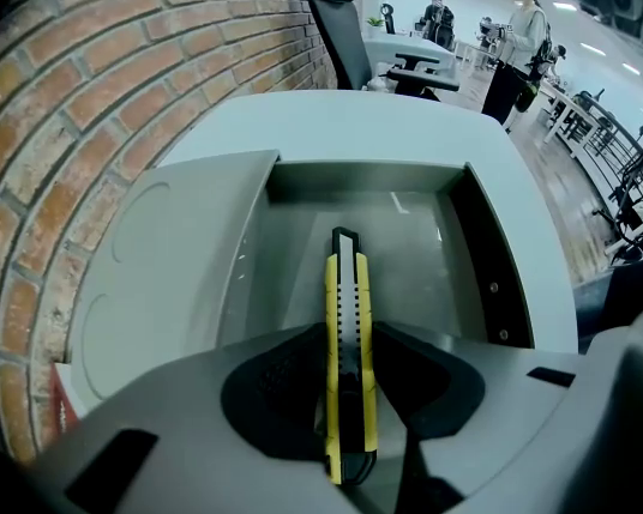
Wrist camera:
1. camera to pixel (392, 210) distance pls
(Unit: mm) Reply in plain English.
I'd estimate 140 mm.
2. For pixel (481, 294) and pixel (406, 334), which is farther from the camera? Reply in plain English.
Pixel (481, 294), it's more distant.
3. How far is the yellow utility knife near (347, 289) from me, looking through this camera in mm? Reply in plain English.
109 mm from the camera.
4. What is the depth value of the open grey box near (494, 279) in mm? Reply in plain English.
The open grey box near (494, 279) sits about 89 mm away.
